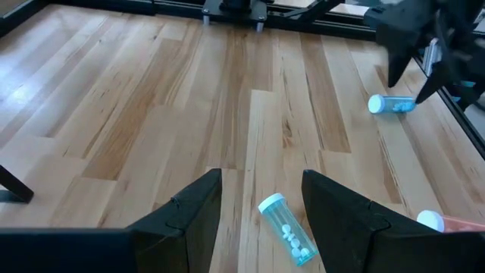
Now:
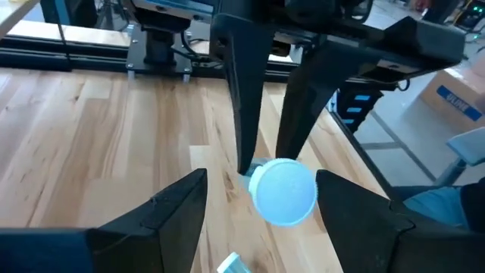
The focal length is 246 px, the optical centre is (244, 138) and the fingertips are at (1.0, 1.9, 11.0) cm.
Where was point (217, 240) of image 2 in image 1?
[264, 179]
